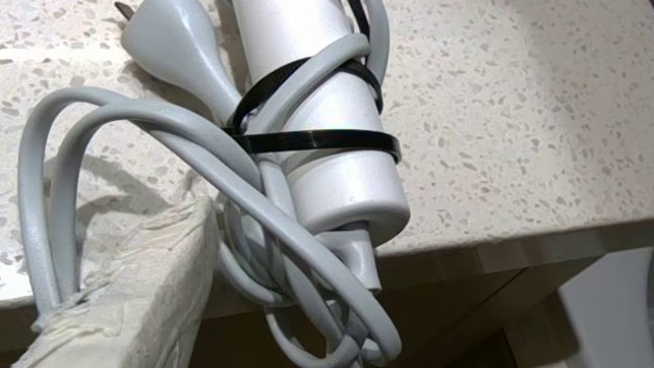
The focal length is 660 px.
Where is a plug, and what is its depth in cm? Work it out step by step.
Location: (170, 41)
Endpoints: (160, 78), (207, 13)
Size in pixels = sqrt((207 - 160)^2 + (78 - 13)^2) = 80 px
Real size ≈ 2.7 cm
Distance = focal length * real size / size in pixels = 660 * 2.7 / 80 = 22.3 cm
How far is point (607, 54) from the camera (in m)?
0.35
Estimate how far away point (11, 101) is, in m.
0.21
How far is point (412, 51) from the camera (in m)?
0.29
